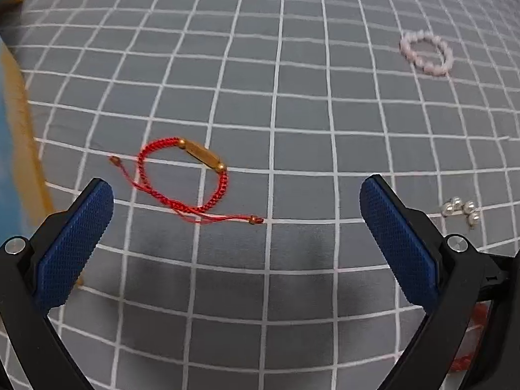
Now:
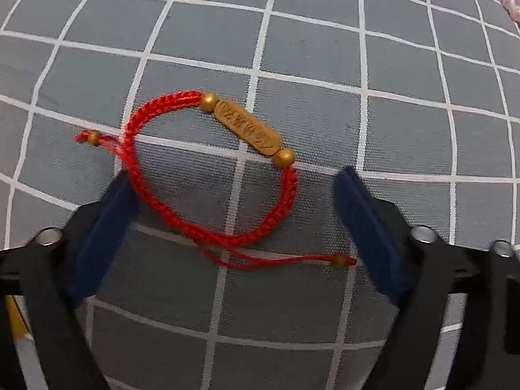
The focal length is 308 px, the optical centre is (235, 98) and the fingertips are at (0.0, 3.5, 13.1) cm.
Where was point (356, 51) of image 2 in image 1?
[269, 107]
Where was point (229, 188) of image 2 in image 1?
[198, 183]
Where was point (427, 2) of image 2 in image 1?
[327, 66]
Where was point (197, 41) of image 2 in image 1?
[178, 109]
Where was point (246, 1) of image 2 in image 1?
[205, 83]
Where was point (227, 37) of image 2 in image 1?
[194, 106]
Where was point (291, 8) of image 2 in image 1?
[231, 86]
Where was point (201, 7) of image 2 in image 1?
[179, 90]
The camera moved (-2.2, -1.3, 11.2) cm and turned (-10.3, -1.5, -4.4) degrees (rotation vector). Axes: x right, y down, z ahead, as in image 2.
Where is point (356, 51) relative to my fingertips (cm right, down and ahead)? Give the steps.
Same point in image 1: (269, 107)
Lens distortion: too large to triangulate
Estimated depth ≈ 13.9 cm
Right of the camera ≈ 5.8 cm
Down from the camera ≈ -2.3 cm
From the fingertips = (right, down, depth) - fingertips = (5.8, -2.3, 13.9) - (0.0, 3.5, 13.1) = (5.8, -5.8, 0.8) cm
Between the fingers? no
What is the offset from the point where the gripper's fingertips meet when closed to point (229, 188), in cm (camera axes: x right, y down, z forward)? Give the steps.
Same point in image 1: (198, 183)
Lens distortion: small
Without the rotation = (198, 183) rotated by (10.3, 1.5, 4.4) degrees = (203, 123)
Disparity in y = 123 - 188 = -65 px
Pixels from centre = 123 - 98 = 25 px
Depth = (focal length * move down - pixels from centre * move ahead) / disparity = (308 * (-1.3) - 25 * 11.2) / (-65) = (-400.4 - 280) / (-65) = -680.4 / (-65) = 10.5 cm
Right of the camera = (x - centre x) * depth / focal length = (229 - 235) * 10.5 / 308 = -0.2 cm
Down from the camera = (y - centre y) * depth / focal length = (188 - 98) * 10.5 / 308 = 3.1 cm
From the fingertips = (right, down, depth) - fingertips = (-0.2, 3.1, 10.5) - (0.0, 3.5, 13.1) = (-0.2, -0.4, -2.6) cm
Between the fingers? yes
